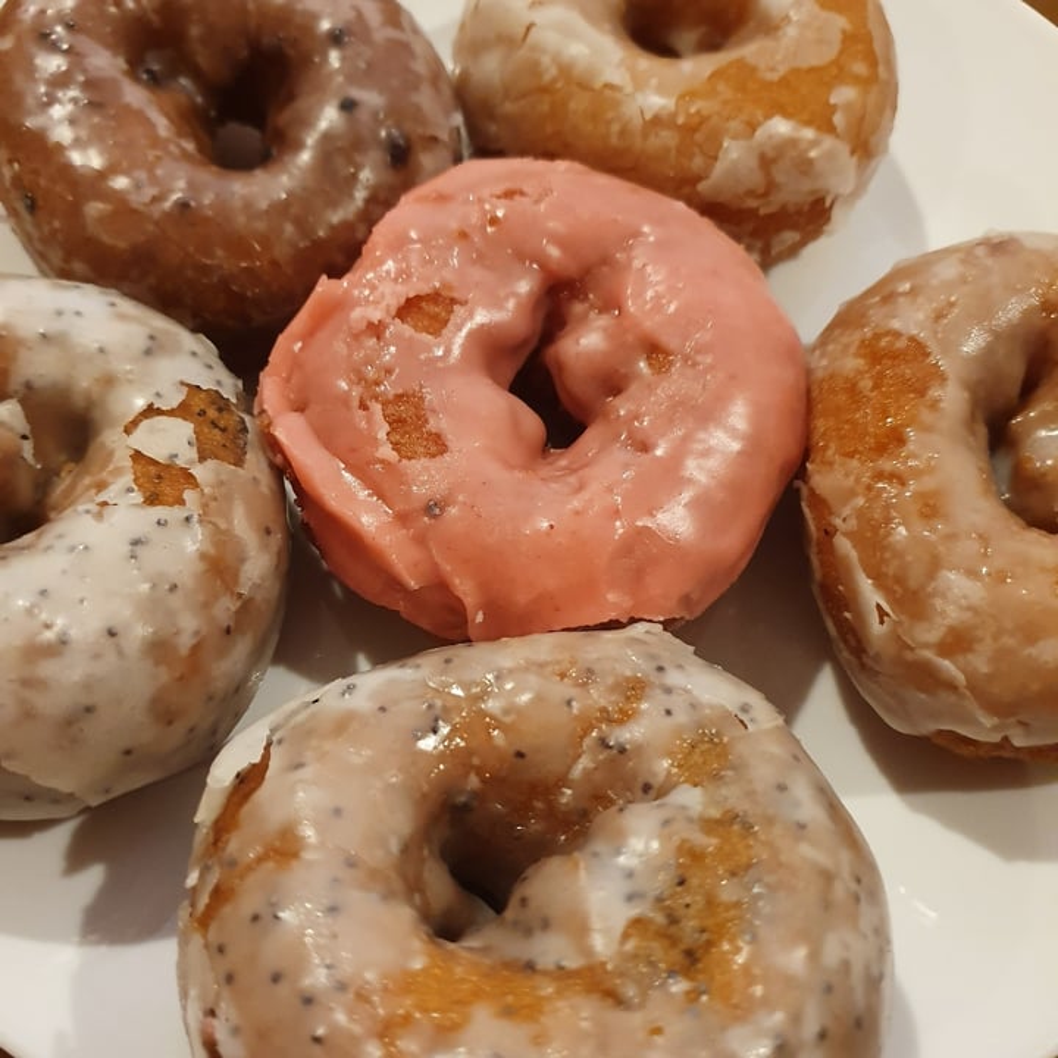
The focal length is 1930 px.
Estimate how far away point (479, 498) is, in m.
0.27
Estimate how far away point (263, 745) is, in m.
0.25
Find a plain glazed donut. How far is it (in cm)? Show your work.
Pixel: (550, 838)
Edge pixels: (191, 867), (879, 879)
Span in the image = sqrt((879 - 191)^2 + (879 - 867)^2) = 688 px
Actual span ≈ 8.4 cm
Distance from the camera = focal length * actual span / span in the image = 1930 * 8.4 / 688 = 23.6 cm
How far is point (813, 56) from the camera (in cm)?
30.1
